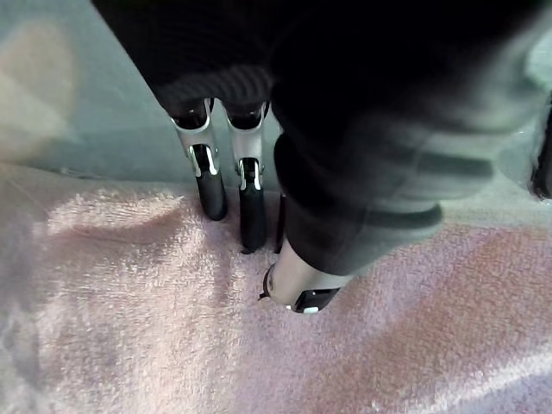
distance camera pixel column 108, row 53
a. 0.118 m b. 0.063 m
a. 0.118 m
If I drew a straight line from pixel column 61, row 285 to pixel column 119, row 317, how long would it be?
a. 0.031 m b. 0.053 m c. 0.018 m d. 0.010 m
a. 0.031 m
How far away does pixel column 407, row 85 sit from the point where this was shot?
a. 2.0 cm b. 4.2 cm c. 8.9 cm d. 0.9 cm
b. 4.2 cm
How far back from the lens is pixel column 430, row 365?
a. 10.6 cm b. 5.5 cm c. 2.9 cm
a. 10.6 cm
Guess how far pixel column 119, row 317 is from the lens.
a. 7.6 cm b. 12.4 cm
b. 12.4 cm
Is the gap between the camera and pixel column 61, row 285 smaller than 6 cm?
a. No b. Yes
a. No
